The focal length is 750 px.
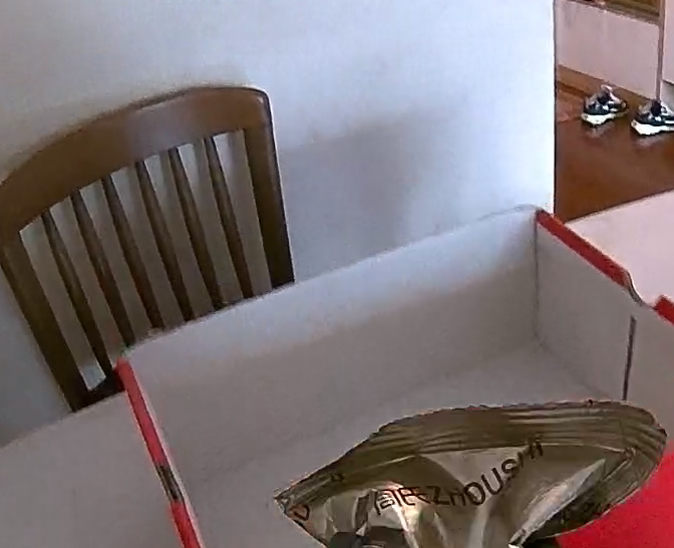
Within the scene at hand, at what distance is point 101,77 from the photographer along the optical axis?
41.14 inches

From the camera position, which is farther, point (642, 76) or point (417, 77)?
point (642, 76)

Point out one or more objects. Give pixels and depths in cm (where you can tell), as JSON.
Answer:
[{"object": "crumpled silver snack bag", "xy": [459, 504], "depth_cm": 13.8}, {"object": "red box", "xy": [660, 494]}]

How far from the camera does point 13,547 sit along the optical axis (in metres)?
0.433

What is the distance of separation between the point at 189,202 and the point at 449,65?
523 mm

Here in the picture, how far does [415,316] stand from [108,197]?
2.370 ft

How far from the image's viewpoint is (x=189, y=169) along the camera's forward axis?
1.132 meters

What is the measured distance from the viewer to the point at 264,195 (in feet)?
3.850

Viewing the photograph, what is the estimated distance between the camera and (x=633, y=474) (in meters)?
0.132

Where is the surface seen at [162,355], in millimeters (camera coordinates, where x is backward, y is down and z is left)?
(-412, 44, 98)

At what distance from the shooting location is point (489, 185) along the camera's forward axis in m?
1.467

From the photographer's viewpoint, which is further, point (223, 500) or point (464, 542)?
point (223, 500)

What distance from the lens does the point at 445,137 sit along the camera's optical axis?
137.0 centimetres

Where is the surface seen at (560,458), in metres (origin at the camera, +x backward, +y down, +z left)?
(-0.136, 0.035, -0.042)

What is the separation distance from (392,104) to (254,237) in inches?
13.15

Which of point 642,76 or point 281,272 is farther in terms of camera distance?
point 642,76

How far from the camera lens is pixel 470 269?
0.477 meters

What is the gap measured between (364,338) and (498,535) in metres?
0.336
